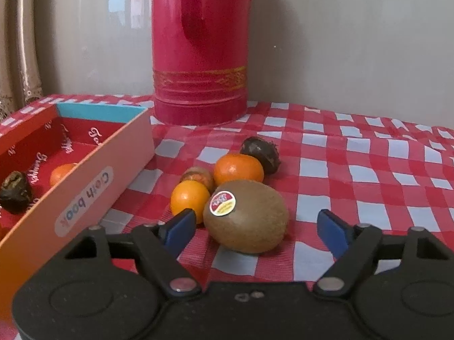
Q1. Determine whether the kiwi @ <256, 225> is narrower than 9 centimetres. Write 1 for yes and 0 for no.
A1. 1

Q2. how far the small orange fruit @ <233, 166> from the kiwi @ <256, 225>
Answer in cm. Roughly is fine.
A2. Measured point to point, the small orange fruit @ <233, 166> and the kiwi @ <256, 225> are 7 centimetres apart.

